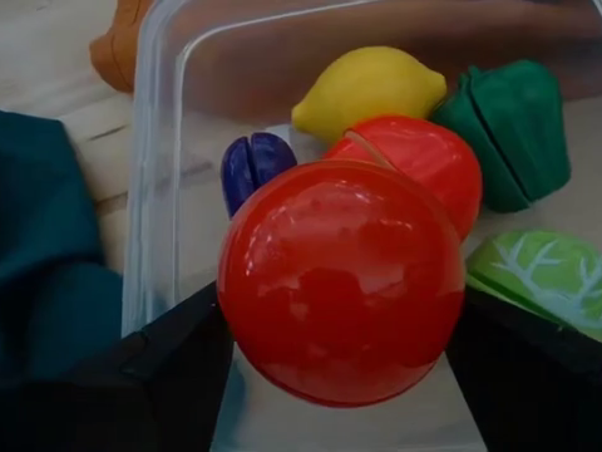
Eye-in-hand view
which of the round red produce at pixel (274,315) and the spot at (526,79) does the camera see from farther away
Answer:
The spot at (526,79), I'd say.
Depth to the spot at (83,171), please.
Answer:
The camera is 0.21 metres from the spot at (83,171).
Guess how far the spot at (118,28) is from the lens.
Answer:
Maybe 0.21 metres.
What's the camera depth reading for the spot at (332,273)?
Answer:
Estimated at 0.07 metres.
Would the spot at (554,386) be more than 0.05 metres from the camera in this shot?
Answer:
Yes
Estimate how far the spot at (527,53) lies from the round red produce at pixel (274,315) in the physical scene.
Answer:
The distance is about 0.16 metres.
